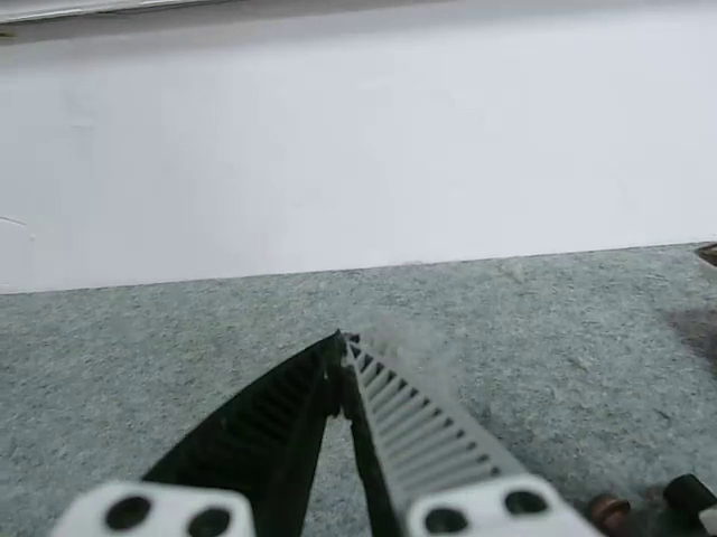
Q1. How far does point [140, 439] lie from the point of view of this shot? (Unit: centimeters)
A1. roughly 30.0 centimeters

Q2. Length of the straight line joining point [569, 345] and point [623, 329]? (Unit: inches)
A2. roughly 1.7 inches

